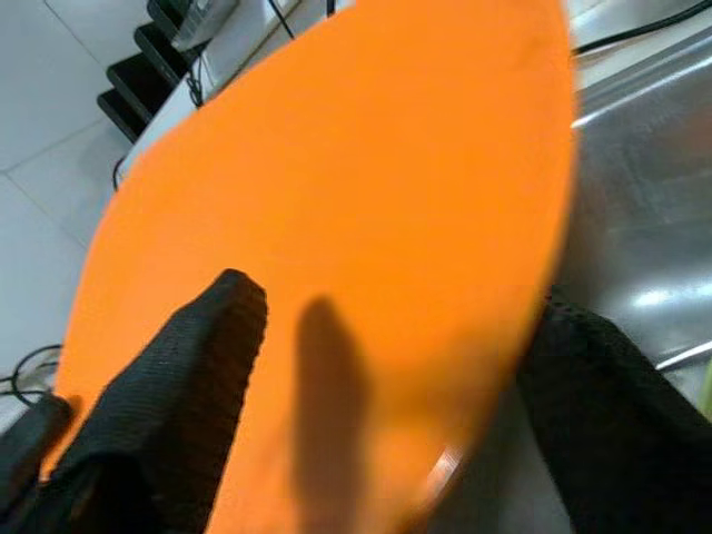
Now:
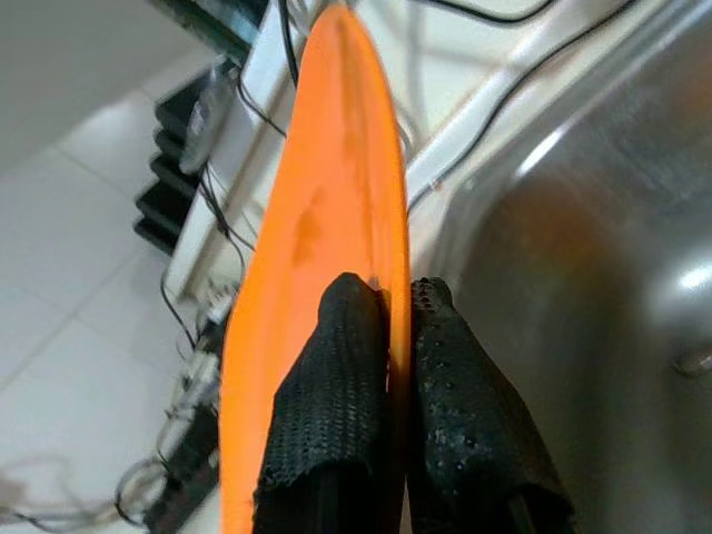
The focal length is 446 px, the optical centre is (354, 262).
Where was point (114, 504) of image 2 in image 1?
[9, 378]
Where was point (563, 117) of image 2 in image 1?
[586, 109]
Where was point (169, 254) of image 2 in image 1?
[131, 139]
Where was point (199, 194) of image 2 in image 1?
[185, 82]
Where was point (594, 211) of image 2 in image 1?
[582, 211]
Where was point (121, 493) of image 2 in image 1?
[19, 369]
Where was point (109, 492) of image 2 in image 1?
[2, 363]
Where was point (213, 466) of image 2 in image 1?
hidden
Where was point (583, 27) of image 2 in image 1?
[630, 29]
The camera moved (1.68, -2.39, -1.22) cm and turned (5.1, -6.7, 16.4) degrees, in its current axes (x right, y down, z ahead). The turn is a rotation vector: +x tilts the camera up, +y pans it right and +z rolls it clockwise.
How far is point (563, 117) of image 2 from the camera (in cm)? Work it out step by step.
Same point in image 1: (586, 109)
Lens distortion: small
With the camera's turn undone = (586, 109) rotated by (-5.1, 6.7, -16.4) degrees = (596, 76)
Parallax in y = 76 - 117 = -41 px
Pixels from centre = 76 - 262 = -186 px
Depth = (focal length * move down - pixels from centre * move ahead) / parallax = (446 * (-2.39) - (-186) * (-1.22)) / (-41) = (-1065.94 - 226.92) / (-41) = -1292.86 / (-41) = 31.5 cm
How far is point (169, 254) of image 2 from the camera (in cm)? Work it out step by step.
Same point in image 1: (131, 139)
Lens distortion: small
With the camera's turn undone = (131, 139) rotated by (-5.1, 6.7, -16.4) degrees = (177, 241)
Parallax in y = 241 - 254 = -13 px
Pixels from centre = 241 - 262 = -21 px
Depth = (focal length * move down - pixels from centre * move ahead) / parallax = (446 * (-2.39) - (-21) * (-1.22)) / (-13) = (-1065.94 - 25.62) / (-13) = -1091.56 / (-13) = 84.0 cm
